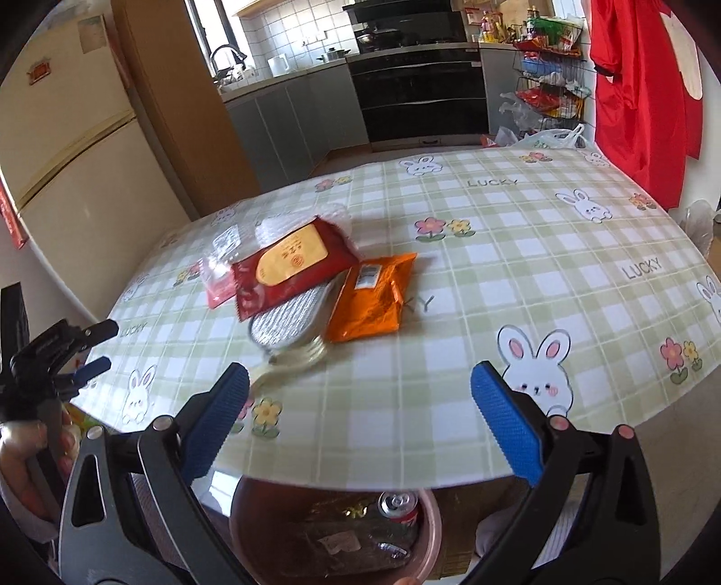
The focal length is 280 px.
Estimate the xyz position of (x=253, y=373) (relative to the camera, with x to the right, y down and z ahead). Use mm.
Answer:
(-103, 82, 244)

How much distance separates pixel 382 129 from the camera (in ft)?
5.980

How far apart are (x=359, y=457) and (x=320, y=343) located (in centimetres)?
11.0

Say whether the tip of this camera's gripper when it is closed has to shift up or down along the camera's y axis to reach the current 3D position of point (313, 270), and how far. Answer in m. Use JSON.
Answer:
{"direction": "up", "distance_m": 0.056}

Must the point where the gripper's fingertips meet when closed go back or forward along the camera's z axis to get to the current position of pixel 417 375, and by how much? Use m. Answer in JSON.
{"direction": "forward", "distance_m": 0.095}

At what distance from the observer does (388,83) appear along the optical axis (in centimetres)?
153.0

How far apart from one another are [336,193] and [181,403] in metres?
0.428

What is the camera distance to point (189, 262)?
0.479m

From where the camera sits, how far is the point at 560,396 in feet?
0.559

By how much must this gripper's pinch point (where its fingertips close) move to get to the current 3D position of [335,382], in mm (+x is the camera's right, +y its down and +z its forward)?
(-24, 48, 108)

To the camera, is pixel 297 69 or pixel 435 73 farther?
pixel 297 69

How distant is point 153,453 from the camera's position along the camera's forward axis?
0.048 metres

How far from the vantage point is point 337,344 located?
10.44 inches

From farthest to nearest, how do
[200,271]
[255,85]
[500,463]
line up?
[255,85] > [200,271] > [500,463]

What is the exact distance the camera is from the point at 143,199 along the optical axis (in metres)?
0.602

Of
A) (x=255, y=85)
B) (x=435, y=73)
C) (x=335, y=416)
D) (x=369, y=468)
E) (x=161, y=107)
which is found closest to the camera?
(x=369, y=468)

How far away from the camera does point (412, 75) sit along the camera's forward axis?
4.760 ft

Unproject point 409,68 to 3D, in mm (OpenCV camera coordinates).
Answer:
(326, -1477, 1411)

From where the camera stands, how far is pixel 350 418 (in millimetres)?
211

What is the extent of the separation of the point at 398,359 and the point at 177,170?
922mm

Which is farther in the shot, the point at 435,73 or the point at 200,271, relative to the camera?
the point at 435,73

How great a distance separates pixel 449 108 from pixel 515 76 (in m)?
0.561

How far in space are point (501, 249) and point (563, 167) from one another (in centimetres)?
32.4

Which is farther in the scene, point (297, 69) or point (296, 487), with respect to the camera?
point (297, 69)

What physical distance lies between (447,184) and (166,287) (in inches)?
21.69

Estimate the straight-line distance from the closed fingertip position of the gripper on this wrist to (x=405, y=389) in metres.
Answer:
0.106

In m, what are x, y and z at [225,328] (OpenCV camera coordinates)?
(-0.173, 0.052, 0.321)
